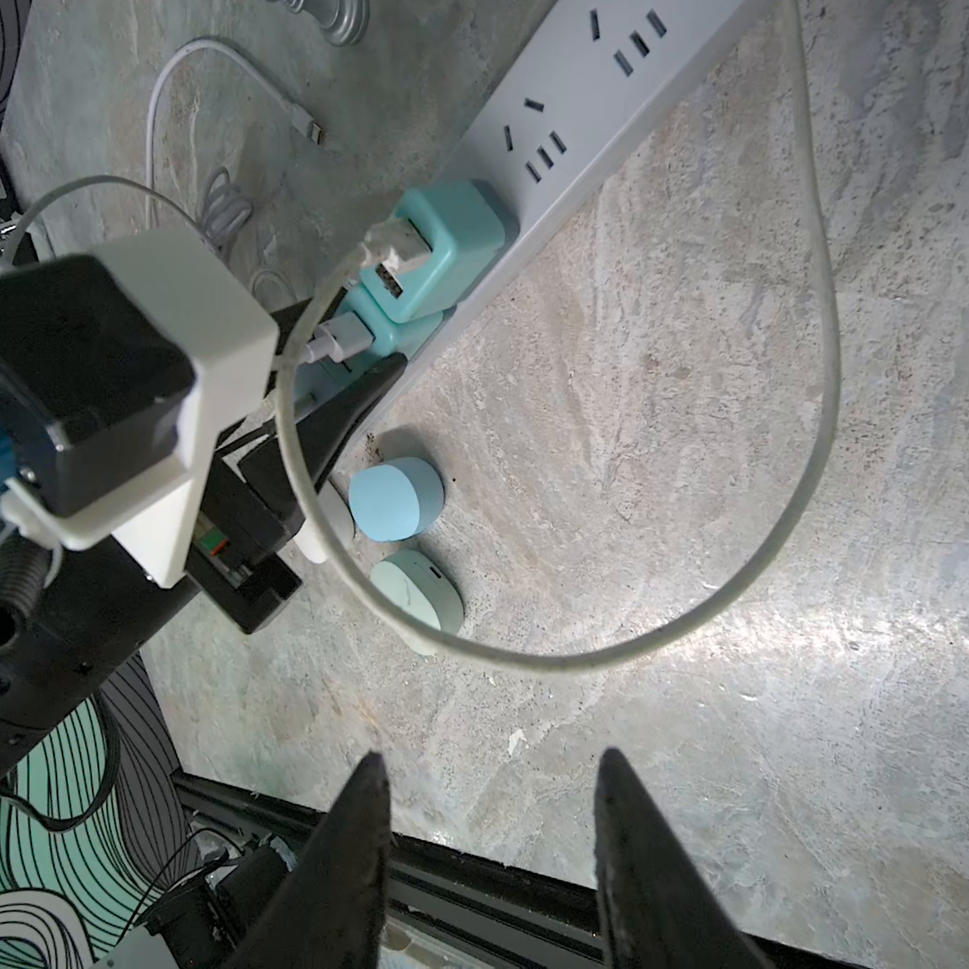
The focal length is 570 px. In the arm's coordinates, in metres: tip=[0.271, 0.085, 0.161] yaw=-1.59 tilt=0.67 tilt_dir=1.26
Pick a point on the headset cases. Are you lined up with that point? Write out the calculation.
Headset cases: pixel (394, 512)
Spot straight below the gripper: (738, 498)
Offset right in the image ≈ -0.164 m
Offset up in the image ≈ -0.038 m
Image right, in the arm's axes = (cos(yaw), sin(yaw)) = (cos(-1.59), sin(-1.59)) = (-0.019, -1.000)
Image up, in the arm's axes = (-sin(yaw), cos(yaw)) = (1.000, -0.019)
Move = offset right × image right + offset up × image up = -0.164 × (-0.019, -1.000) + (-0.038) × (1.000, -0.019) = (-0.035, 0.165) m
Goal = tip + move = (0.271, 0.085) + (-0.035, 0.165) = (0.236, 0.250) m
Length of the move = √((-0.035)² + 0.165²) = 0.169 m
Lined up (within 0.02 m)? 0.169 ≥ 0.02, so no
